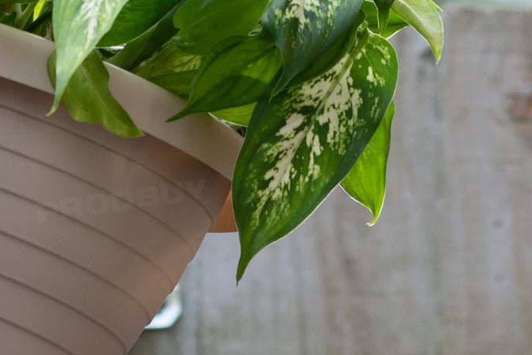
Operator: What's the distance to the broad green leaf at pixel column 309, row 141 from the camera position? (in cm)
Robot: 70.0 cm.
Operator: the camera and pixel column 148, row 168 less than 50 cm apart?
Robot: Nope.
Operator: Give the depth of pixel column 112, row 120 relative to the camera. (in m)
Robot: 0.682 m.
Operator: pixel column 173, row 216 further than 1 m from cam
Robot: Nope.
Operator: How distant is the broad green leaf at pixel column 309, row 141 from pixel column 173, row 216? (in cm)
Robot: 6.3 cm.
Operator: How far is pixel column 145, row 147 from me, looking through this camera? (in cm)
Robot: 70.7 cm.
